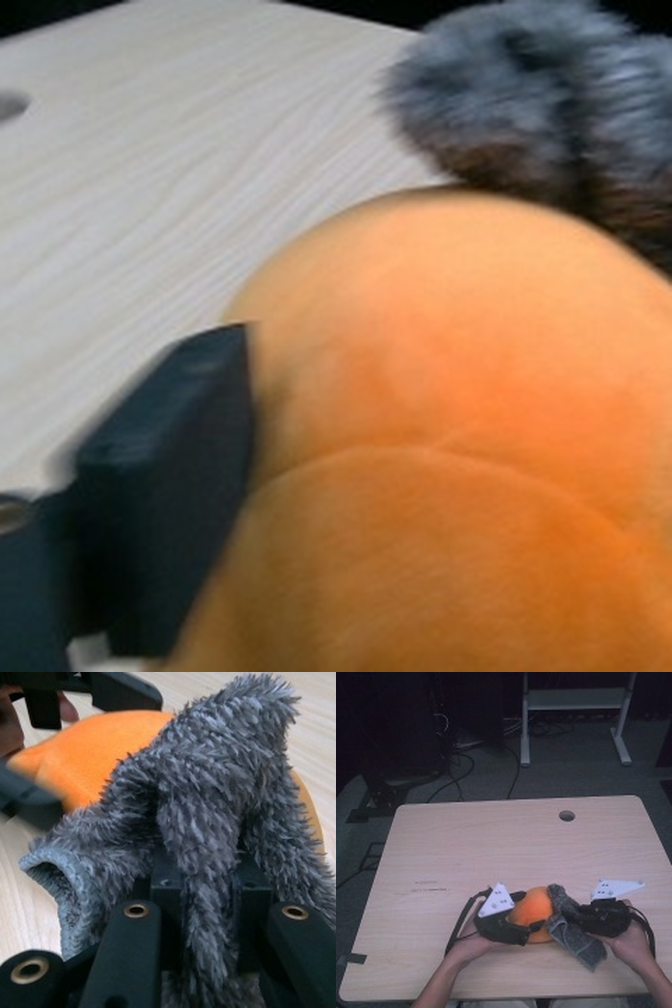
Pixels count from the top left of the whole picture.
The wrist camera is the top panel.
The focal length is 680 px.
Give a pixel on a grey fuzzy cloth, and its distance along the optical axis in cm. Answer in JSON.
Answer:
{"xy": [620, 117], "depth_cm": 10.6}

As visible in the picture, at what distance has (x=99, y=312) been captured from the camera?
27.2cm

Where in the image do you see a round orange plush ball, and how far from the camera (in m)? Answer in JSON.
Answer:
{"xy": [479, 415], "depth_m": 0.078}

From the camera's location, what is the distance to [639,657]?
0.07 m

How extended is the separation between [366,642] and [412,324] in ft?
0.12

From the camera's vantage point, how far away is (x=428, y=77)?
0.12 metres

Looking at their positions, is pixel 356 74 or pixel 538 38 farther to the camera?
pixel 356 74

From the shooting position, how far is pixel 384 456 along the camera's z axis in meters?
0.08

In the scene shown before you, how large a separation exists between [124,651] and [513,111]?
95mm

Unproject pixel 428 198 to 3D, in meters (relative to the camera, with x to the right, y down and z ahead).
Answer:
(0.016, -0.024, 0.117)

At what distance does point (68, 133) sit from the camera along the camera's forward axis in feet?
1.26

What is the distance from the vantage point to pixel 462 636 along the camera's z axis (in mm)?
68

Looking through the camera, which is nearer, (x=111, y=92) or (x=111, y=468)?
(x=111, y=468)

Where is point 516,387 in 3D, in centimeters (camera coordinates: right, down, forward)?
(2.1, 0.6, 7.9)

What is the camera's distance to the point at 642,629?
0.215 feet

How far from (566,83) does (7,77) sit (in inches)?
16.97

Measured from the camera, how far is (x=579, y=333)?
0.08 meters

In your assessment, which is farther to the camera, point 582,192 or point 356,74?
point 356,74

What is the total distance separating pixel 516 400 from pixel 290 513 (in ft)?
0.10
